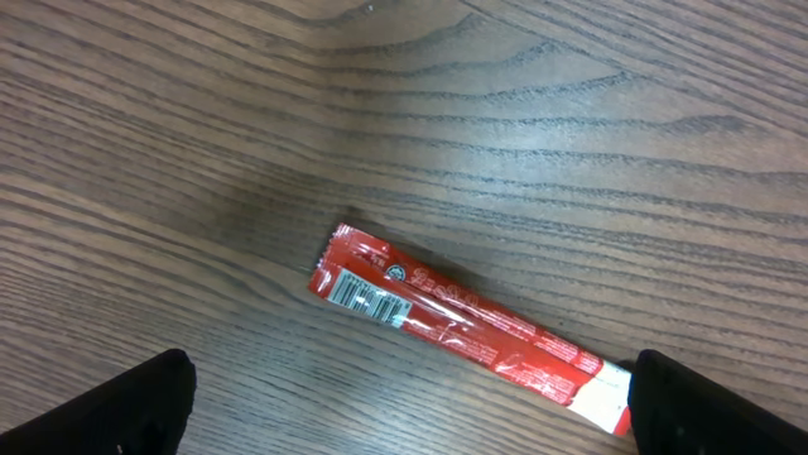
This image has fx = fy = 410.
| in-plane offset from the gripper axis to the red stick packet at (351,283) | 21 millimetres left and 22 millimetres down |
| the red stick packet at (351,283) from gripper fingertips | 77 millimetres |
